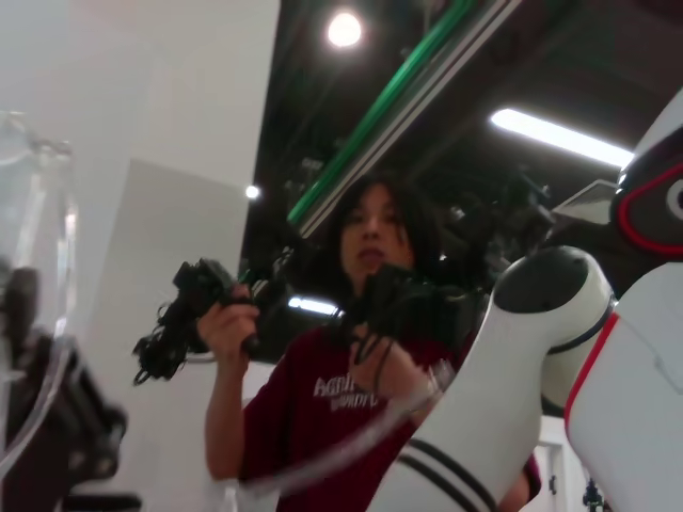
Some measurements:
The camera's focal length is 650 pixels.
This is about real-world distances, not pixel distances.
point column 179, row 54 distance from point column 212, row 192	0.49 m
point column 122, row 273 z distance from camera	1.82 m
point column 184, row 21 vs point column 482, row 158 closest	point column 184, row 21
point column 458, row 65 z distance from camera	3.31 m
